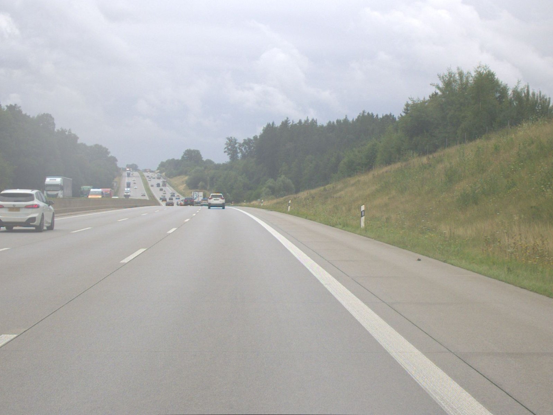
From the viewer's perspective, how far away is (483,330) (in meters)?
13.0

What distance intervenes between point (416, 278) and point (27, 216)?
866 inches

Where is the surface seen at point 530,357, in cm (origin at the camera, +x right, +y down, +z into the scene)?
(235, 137, 1099)

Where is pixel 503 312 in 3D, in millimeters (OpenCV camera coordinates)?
(2871, 1317, 15067)

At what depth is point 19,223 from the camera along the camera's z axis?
1570 inches

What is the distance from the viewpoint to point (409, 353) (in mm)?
11097

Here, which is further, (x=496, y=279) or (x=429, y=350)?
(x=496, y=279)

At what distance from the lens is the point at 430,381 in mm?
9597

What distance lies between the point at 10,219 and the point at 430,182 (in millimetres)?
42751

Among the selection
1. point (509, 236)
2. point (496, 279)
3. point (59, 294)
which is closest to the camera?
point (59, 294)

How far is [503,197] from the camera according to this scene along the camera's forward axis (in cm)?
5062

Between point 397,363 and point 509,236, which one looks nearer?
point 397,363

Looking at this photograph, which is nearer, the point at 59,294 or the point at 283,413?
the point at 283,413

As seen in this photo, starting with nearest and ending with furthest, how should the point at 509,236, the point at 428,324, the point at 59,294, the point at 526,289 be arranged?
the point at 428,324
the point at 59,294
the point at 526,289
the point at 509,236

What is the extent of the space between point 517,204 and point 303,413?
38669 mm

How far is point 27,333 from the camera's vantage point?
12407 mm

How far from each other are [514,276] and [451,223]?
2843 cm

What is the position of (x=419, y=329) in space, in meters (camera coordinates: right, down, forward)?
(1.56, 1.32, 12.98)

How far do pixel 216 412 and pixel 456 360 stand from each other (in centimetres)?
318

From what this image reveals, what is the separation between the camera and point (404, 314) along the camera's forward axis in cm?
1453

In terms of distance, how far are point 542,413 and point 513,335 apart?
455 cm

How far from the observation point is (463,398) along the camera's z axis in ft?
28.7

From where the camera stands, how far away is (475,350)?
11.4 meters
